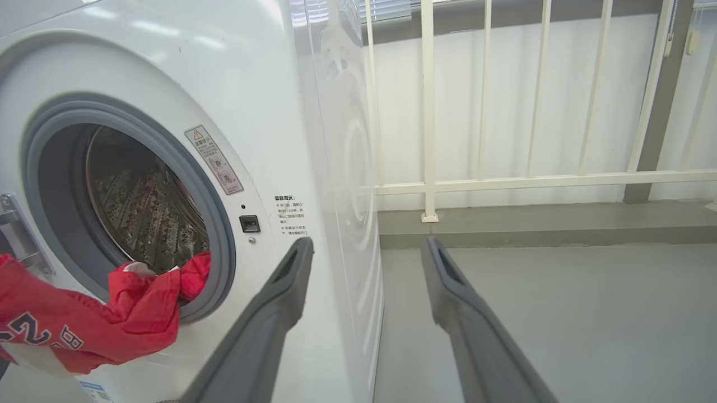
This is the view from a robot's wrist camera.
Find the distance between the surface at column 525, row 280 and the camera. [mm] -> 913 millimeters.
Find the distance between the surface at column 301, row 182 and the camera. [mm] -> 281 millimeters.
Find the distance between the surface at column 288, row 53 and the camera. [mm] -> 236 millimeters.
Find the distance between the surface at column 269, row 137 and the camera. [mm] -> 267 millimeters.
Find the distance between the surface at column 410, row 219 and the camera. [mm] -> 1303 millimeters.
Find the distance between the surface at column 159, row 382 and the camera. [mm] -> 473 millimeters.
